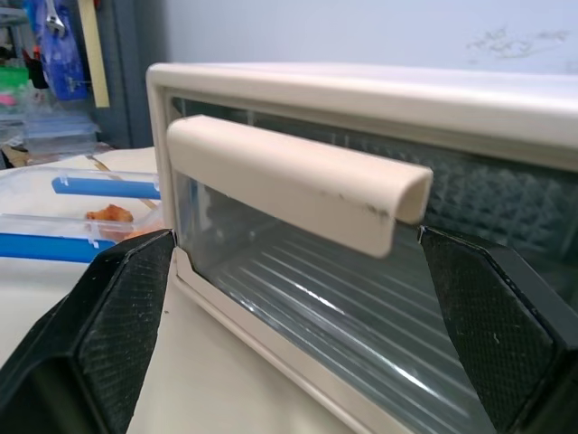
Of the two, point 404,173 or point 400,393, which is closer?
point 404,173

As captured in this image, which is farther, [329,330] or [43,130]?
[43,130]

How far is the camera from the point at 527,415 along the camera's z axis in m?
0.061

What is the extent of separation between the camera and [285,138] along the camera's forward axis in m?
0.155

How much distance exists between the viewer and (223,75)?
0.199m

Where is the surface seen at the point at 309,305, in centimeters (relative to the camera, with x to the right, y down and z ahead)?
(1.8, 6.6, 26.1)

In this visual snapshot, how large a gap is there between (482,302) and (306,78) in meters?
0.127

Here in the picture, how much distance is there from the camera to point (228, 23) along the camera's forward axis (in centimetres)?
83.9

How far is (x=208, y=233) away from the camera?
29.3cm

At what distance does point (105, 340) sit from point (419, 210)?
0.317ft

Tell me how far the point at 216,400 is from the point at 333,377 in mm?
79

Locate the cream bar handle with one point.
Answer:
(298, 185)

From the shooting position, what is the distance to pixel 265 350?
225 mm

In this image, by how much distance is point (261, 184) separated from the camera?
5.93 inches

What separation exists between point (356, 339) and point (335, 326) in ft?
0.056

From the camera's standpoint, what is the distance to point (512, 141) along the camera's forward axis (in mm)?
113

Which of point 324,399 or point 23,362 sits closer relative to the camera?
point 23,362

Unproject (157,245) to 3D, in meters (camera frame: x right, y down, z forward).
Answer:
(-0.032, 0.008, 0.089)
